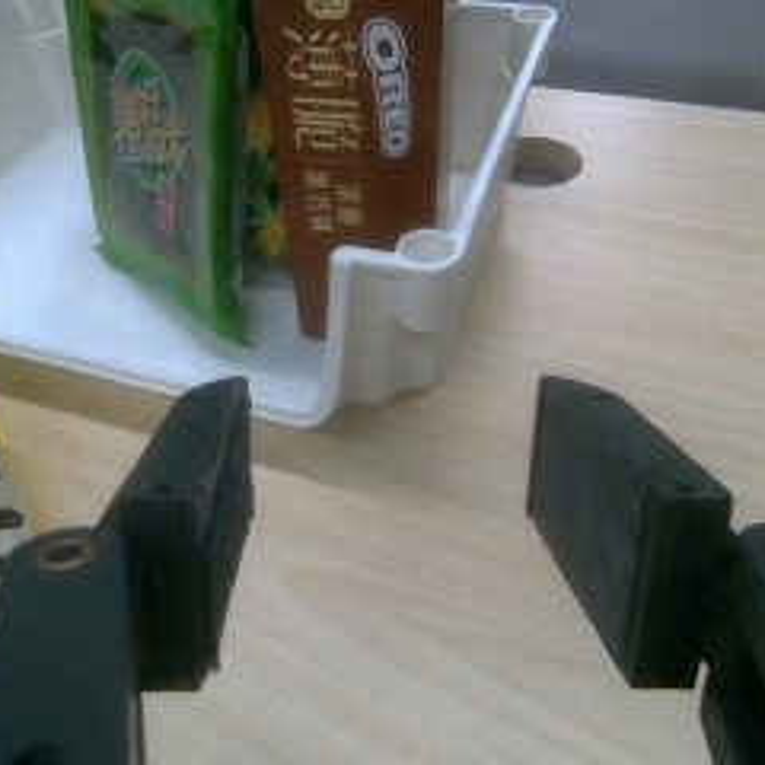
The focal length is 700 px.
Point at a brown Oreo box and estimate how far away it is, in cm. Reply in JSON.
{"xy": [352, 55], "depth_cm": 19.4}
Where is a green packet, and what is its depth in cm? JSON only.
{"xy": [154, 49], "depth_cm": 24.4}
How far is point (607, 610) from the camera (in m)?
0.080
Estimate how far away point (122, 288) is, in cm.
32.1
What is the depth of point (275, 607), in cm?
21.5
